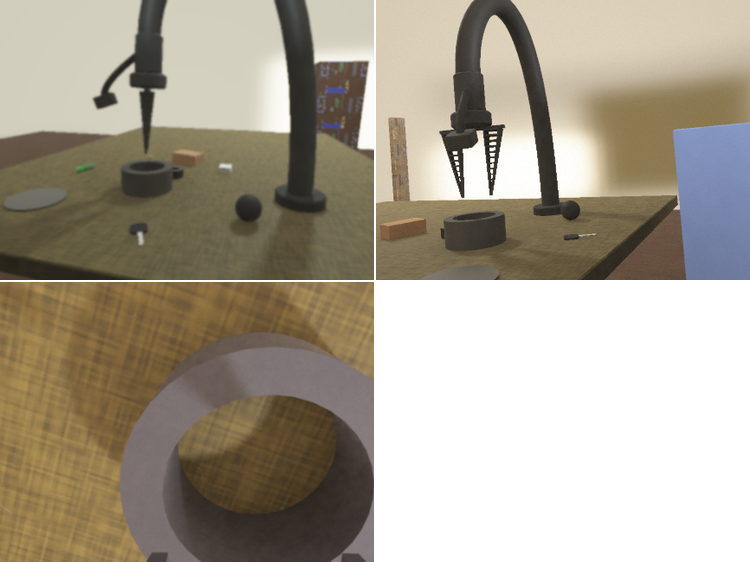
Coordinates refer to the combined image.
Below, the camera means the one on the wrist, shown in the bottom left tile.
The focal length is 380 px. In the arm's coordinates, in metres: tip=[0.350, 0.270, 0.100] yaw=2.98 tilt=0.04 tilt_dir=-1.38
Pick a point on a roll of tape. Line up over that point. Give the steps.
Roll of tape: pixel (303, 531)
Where the gripper would land: (241, 446)
Error right in the picture ~ 0.028 m
Error up in the picture ~ -0.032 m
Picture right, in the arm's axes = (cos(yaw), sin(yaw)) = (cos(2.98), sin(2.98)) = (-0.987, 0.161)
Picture up, in the arm's axes = (-sin(yaw), cos(yaw)) = (-0.161, -0.987)
Move = error right * picture right + error up * picture up = 0.028 * (-0.987, 0.161) + (-0.032) * (-0.161, -0.987) = (-0.022, 0.036) m
Goal = tip + move = (0.350, 0.270) + (-0.022, 0.036) = (0.328, 0.306) m
Length of the move = sqrt((-0.022)**2 + 0.036**2) = 0.042 m
Lined up before moving (within 0.02 m)? 0.042 >= 0.02, so no
